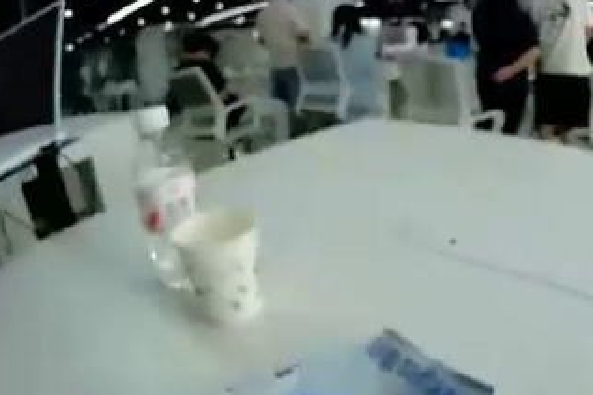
- Can you estimate how wide the paper cup @ (227, 279) actually is, in millimetres?
= 56
- How much length does the paper cup @ (227, 279) have, in millimetres?
= 96
